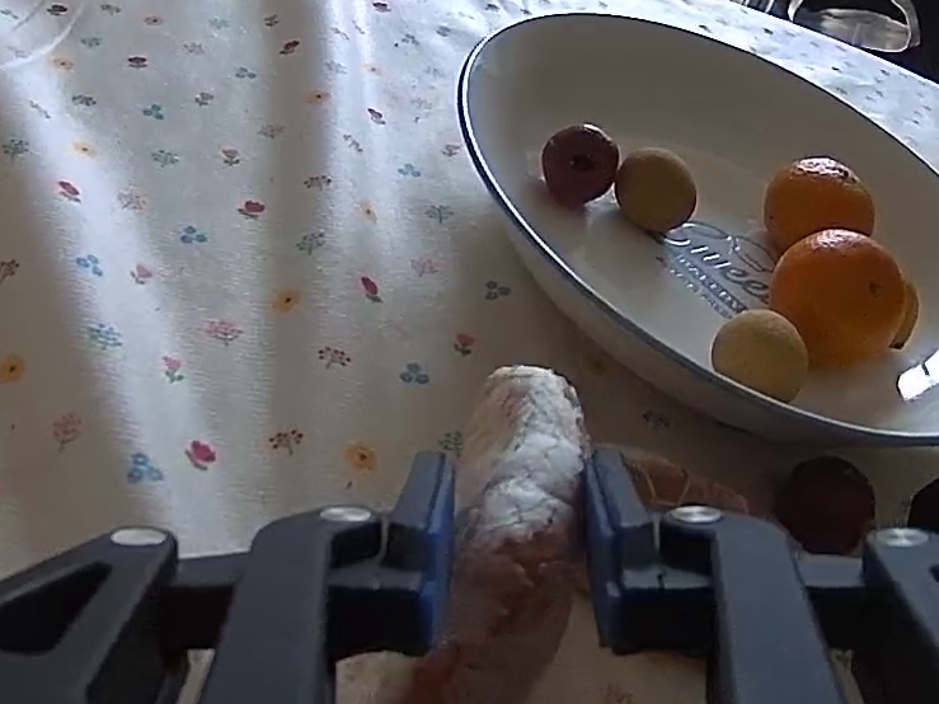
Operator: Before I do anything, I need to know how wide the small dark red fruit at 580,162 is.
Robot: About 0.025m.
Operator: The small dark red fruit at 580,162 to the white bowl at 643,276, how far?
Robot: About 0.041m.
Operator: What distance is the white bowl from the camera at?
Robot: About 0.292m.
